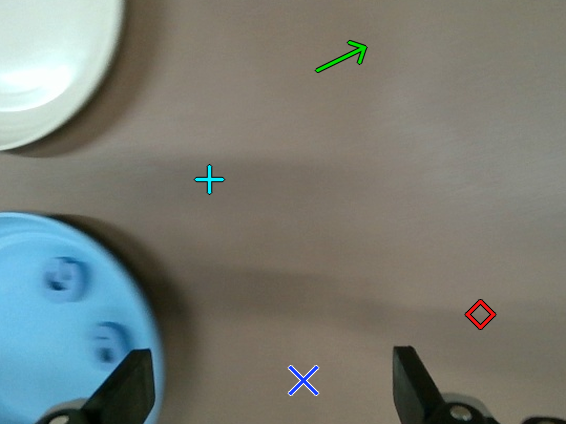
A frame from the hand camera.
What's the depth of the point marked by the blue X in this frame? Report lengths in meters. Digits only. 0.267
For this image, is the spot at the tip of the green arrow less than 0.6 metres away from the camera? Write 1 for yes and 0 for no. 1
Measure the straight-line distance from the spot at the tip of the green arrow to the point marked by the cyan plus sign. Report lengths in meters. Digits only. 0.126
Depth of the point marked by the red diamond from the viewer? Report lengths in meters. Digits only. 0.243
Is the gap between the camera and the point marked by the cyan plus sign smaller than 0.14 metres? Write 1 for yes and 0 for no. 0
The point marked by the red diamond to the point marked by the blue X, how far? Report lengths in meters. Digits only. 0.119
